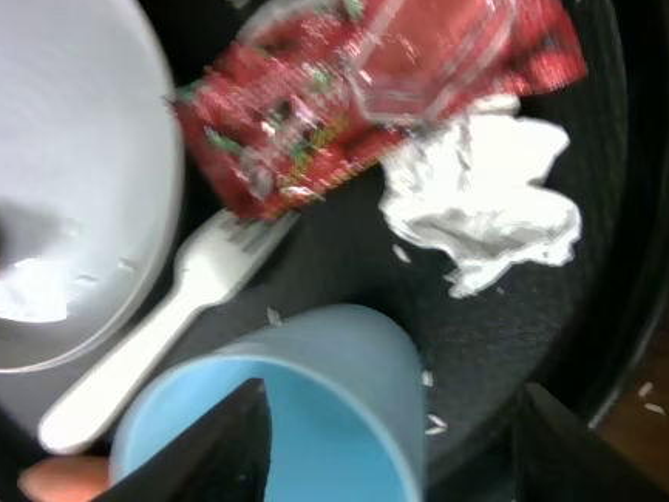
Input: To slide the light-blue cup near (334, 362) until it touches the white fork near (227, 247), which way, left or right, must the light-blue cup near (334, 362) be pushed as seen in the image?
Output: Left.
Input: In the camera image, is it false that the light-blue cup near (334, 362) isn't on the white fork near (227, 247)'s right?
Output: Yes.
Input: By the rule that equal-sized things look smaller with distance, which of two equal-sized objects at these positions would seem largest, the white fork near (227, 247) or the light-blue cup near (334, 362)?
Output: The light-blue cup.
